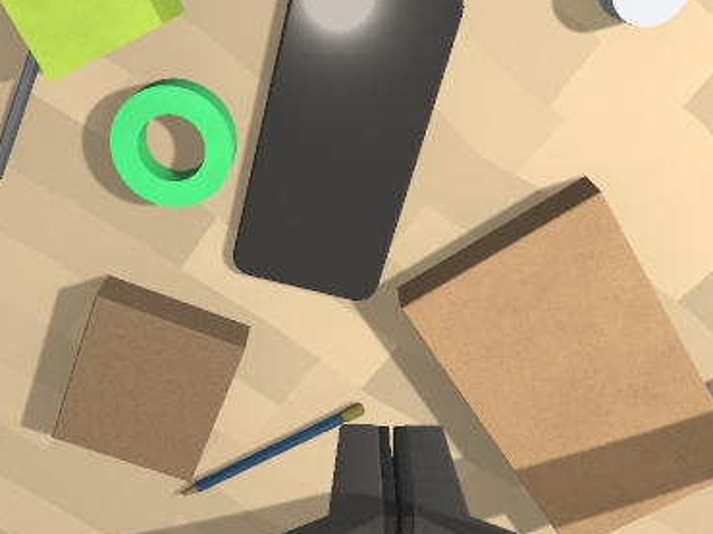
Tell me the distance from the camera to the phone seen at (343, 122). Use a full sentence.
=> Seen from the camera, the phone seen at (343, 122) lies at a depth of 391 mm.
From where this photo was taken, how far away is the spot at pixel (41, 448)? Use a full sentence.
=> Looking through the camera, the spot at pixel (41, 448) is about 468 mm away.
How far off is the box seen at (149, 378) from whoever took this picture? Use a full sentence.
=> The distance from the camera to the box seen at (149, 378) is 420 mm.
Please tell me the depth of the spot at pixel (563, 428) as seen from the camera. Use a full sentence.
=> Relative to the camera, the spot at pixel (563, 428) sits at a depth of 437 mm.
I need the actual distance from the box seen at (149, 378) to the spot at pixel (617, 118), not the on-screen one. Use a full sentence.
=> A straight line from the box seen at (149, 378) to the spot at pixel (617, 118) would be 269 mm long.
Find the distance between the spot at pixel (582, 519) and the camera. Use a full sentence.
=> Measured from the camera, the spot at pixel (582, 519) is 461 mm away.
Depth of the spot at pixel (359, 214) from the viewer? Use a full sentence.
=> Measured from the camera, the spot at pixel (359, 214) is 409 mm away.
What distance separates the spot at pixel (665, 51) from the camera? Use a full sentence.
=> The spot at pixel (665, 51) lies at roughly 390 mm from the camera.
